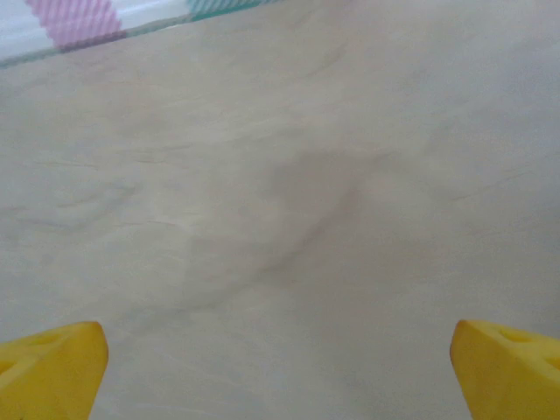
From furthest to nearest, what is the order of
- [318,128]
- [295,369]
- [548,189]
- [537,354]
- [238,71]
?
1. [238,71]
2. [318,128]
3. [548,189]
4. [295,369]
5. [537,354]

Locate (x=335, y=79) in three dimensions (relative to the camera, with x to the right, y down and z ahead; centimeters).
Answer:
(5.6, -12.3, 31.9)

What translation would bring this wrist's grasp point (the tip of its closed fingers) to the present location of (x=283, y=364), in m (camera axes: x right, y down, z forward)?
(0.004, 0.052, 0.102)

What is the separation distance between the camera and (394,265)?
21.7cm

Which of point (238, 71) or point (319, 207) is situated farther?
point (238, 71)

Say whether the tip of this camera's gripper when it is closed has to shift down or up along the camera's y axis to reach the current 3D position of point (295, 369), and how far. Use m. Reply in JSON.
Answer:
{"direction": "down", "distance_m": 0.054}

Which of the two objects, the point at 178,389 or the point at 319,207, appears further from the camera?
the point at 319,207

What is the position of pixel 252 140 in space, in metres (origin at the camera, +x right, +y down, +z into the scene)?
(-0.019, -0.060, 0.291)

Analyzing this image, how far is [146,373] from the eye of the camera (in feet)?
0.660

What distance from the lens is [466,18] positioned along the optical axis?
34.4 centimetres

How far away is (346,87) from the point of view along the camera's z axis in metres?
0.312

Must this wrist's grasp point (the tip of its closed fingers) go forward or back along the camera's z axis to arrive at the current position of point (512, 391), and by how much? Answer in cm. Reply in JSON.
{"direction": "back", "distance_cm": 2.2}

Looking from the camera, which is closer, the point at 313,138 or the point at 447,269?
the point at 447,269

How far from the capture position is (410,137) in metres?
0.270

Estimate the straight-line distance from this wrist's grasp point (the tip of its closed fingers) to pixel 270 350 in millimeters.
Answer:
116

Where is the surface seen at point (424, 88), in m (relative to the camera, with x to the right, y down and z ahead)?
(0.131, -0.107, 0.298)

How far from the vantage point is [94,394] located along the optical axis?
0.295 feet

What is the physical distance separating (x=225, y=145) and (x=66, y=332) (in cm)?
22.6

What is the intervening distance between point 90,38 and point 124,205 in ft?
0.952

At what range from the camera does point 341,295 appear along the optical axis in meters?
0.211

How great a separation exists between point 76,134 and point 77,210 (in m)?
0.094

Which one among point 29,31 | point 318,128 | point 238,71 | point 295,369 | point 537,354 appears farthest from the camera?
point 29,31

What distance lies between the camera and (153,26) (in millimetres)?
426

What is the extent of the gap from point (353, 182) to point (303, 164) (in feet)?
0.136

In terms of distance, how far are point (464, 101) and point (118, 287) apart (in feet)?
1.004

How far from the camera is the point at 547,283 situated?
199mm
